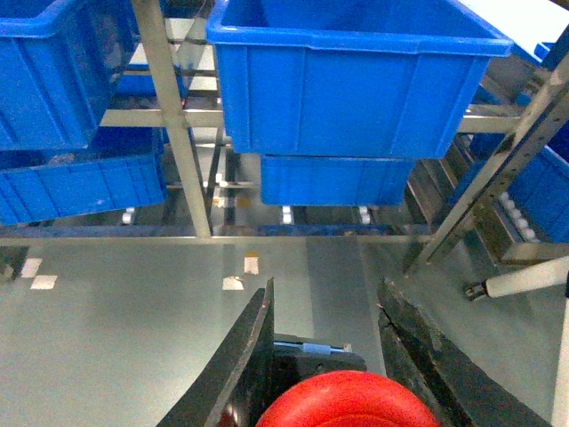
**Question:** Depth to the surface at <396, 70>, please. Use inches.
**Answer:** approx. 17.0 inches

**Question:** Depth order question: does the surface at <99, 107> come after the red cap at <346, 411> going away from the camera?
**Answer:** yes

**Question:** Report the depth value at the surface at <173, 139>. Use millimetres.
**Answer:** approx. 674 millimetres

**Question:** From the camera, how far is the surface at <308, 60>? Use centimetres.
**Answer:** approx. 41.6 centimetres

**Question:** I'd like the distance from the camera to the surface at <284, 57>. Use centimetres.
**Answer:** approx. 41.3 centimetres

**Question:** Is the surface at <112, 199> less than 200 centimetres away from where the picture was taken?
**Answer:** yes

